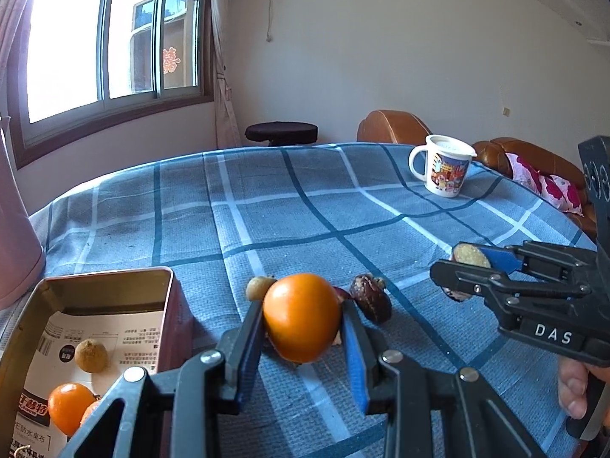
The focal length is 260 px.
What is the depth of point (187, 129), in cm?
170.3
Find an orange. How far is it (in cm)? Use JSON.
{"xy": [300, 306], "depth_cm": 10.0}
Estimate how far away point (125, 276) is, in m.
0.163
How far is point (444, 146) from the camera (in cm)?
40.8
